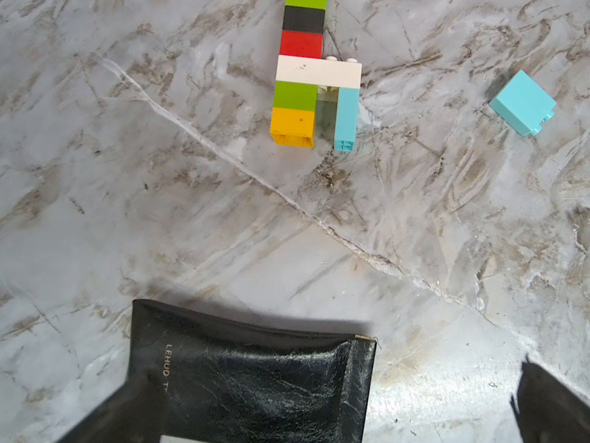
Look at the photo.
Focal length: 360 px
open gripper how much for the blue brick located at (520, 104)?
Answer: 4.1cm.
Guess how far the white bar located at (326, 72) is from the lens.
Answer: 27.3cm.
